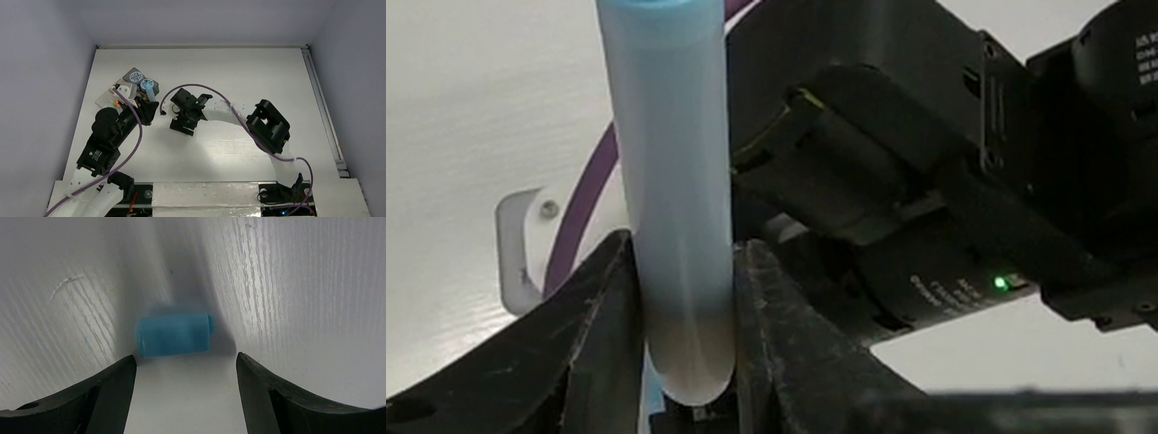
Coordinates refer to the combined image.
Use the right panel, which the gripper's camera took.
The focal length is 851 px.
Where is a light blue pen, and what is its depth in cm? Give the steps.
Pixel: (664, 59)
Edge pixels: (606, 59), (723, 46)
Apparent size = √((723 − 606)² + (59 − 46)²) = 118 px
Real size ≈ 1.3 cm
Distance = focal length × real size ÷ apparent size = 851 × 1.3 ÷ 118 = 9.4 cm
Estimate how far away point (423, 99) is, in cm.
45.1
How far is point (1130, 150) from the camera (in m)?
0.203
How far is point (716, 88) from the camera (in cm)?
10.1
